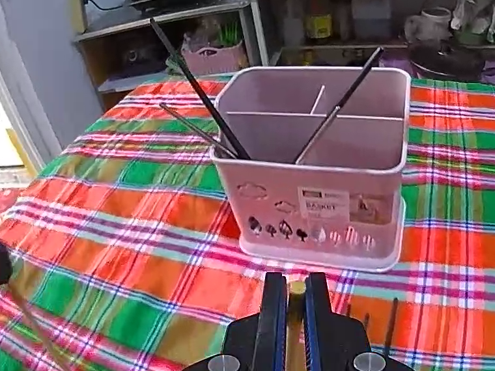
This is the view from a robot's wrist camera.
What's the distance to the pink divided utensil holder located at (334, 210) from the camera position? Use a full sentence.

From the viewpoint of this photo, the pink divided utensil holder located at (334, 210) is 12 inches away.

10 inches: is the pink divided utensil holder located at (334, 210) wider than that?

no

